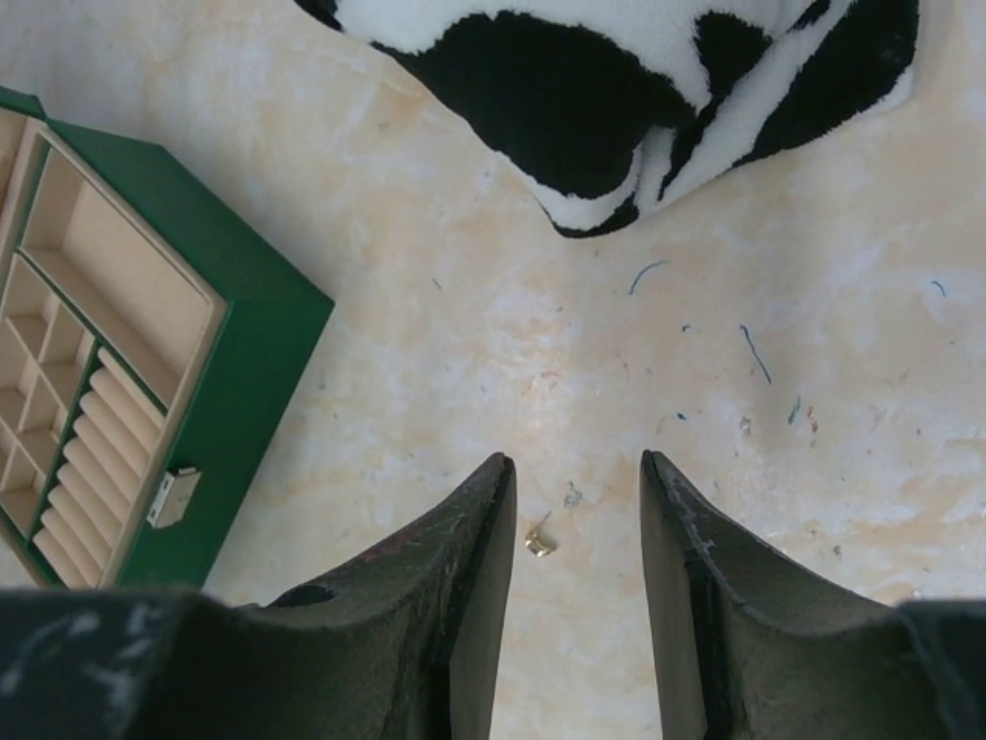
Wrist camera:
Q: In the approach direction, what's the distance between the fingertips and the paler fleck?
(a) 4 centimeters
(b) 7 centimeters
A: b
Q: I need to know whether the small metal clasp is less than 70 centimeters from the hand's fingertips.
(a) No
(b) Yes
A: b
